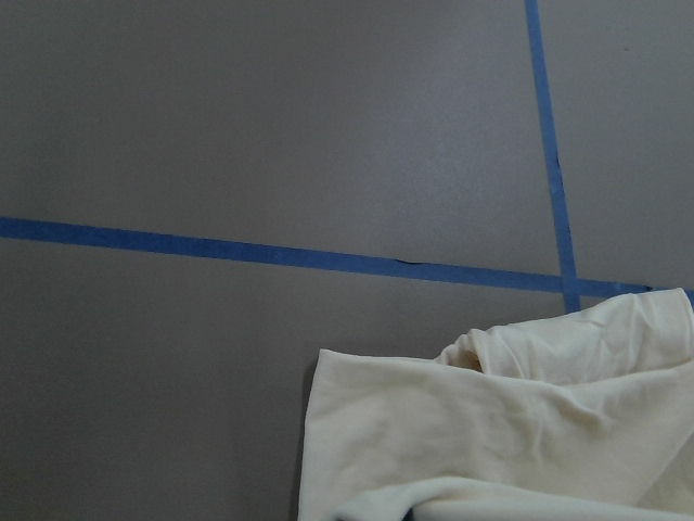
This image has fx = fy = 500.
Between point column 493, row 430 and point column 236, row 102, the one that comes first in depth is point column 493, row 430.
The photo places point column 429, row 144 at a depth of 30.2cm.
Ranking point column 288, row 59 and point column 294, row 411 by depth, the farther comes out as point column 288, row 59.
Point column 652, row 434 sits 25.0cm from the camera.
